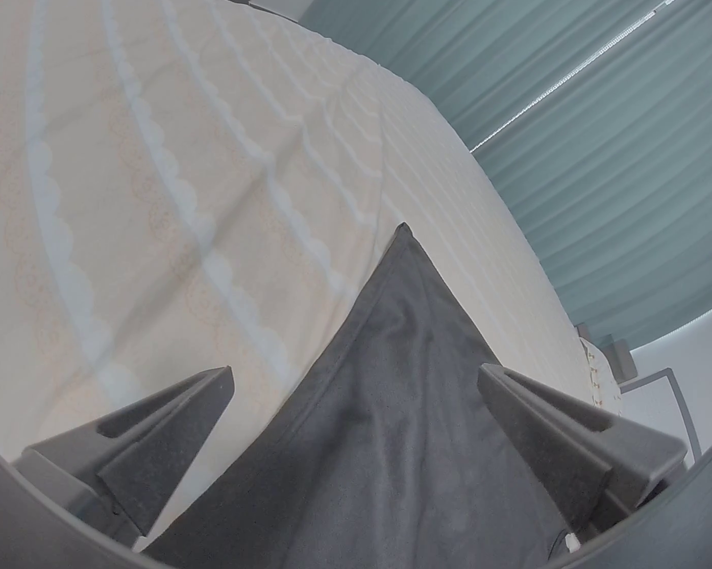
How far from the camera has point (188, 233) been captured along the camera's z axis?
5.36 inches

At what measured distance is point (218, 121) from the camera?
0.18 m

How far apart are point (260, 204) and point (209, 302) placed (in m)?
0.08

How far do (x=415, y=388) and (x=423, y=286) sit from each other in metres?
0.11

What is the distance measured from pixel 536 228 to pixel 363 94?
1.36 metres

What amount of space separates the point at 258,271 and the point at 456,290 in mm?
258

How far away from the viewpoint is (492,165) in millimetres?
1291

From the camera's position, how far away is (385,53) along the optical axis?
4.206 ft

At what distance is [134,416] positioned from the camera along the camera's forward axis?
0.183 feet

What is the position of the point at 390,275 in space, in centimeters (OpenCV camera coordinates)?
(3.1, -0.8, 24.1)

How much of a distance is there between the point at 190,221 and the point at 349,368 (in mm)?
135

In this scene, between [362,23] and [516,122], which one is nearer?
[516,122]

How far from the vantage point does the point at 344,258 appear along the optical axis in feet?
0.72

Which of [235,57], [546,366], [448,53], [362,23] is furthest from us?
[362,23]

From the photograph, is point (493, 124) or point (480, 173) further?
point (493, 124)

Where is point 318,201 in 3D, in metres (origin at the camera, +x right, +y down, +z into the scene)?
(-0.033, -0.072, 0.223)

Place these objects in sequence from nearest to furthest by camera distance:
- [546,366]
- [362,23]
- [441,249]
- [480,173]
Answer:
[441,249] → [546,366] → [480,173] → [362,23]

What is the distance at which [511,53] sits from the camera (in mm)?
947

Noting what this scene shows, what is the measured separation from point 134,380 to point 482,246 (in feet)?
1.82

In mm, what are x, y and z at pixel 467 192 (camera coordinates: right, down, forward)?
(296, -235, 637)

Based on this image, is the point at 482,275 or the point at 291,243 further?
the point at 482,275

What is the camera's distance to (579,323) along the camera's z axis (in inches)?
56.22

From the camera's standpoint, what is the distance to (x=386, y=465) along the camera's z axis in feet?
0.53
